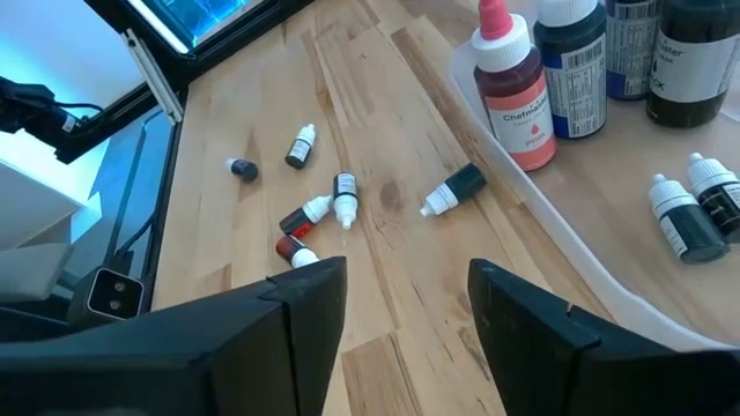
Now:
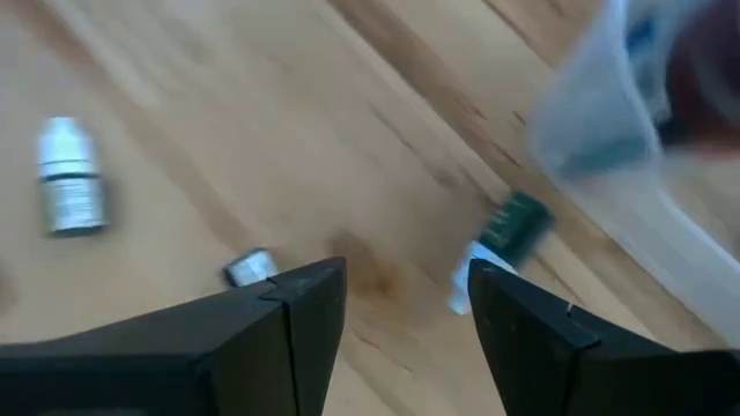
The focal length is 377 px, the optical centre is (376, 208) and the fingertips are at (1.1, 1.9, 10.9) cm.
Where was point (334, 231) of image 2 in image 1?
[388, 181]
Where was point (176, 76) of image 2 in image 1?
[357, 116]
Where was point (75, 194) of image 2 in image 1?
[300, 146]
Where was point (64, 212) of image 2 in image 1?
[293, 150]
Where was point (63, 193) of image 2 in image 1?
[296, 145]
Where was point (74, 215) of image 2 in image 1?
[296, 153]
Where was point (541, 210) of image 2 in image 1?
[479, 172]
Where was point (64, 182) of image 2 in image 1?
[299, 141]
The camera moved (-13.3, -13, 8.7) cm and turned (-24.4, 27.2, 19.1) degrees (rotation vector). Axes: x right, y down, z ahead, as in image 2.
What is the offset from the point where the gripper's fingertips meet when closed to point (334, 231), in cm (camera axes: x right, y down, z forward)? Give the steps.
Same point in image 1: (388, 181)
Lens distortion: small
With the camera's turn undone = (388, 181) rotated by (24.4, -27.2, -19.1) degrees = (140, 21)
Disparity in y = 21 - 231 = -210 px
Pixels from centre = 21 - 208 = -187 px
Depth = (focal length * move down - pixels from centre * move ahead) / disparity = (377 * (-13) - (-187) * 8.7) / (-210) = (-4901 - (-1626.9)) / (-210) = -3274.1 / (-210) = 15.6 cm
Right of the camera = (x - centre x) * depth / focal length = (334 - 376) * 15.6 / 377 = -1.7 cm
Down from the camera = (y - centre y) * depth / focal length = (231 - 208) * 15.6 / 377 = 1.0 cm
Offset = (right, down, depth) - fingertips = (-1.7, 1.0, 15.6) - (1.1, 1.9, 10.9) = (-2.8, -0.9, 4.7) cm
Between the fingers? no
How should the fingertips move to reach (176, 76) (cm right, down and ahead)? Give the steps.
Same point in image 1: (357, 116)
Lens distortion: small
With the camera's turn undone = (357, 116) rotated by (24.4, -27.2, -19.1) degrees = (42, -74)
Disparity in y = -74 - 76 = -150 px
Pixels from centre = -74 - 208 = -282 px
Depth = (focal length * move down - pixels from centre * move ahead) / disparity = (377 * (-13) - (-282) * 8.7) / (-150) = (-4901 - (-2453.4)) / (-150) = -2447.6 / (-150) = 16.3 cm
Right of the camera: about -8.8 cm
Down from the camera: about -5.8 cm
Offset = (right, down, depth) - fingertips = (-8.8, -5.8, 16.3) - (1.1, 1.9, 10.9) = (-9.9, -7.7, 5.4) cm
Between the fingers? no
